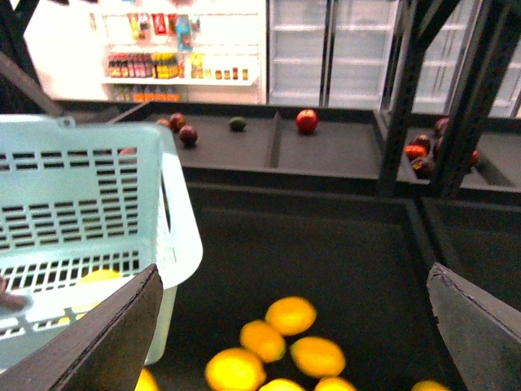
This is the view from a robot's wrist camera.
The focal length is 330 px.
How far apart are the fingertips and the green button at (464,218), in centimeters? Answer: I can't see the green button here.
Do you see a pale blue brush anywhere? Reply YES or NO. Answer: NO
